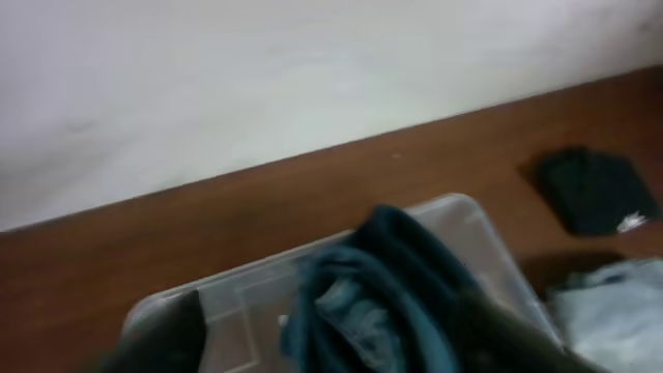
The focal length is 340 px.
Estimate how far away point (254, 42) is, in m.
0.34
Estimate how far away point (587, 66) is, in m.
0.65
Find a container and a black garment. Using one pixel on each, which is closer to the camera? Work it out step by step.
Container: pixel (259, 279), depth ≈ 35.9 cm
Black garment: pixel (593, 188), depth ≈ 54.2 cm
Compare the depths: 35.9 < 54.2
Answer: container
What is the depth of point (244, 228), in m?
0.50
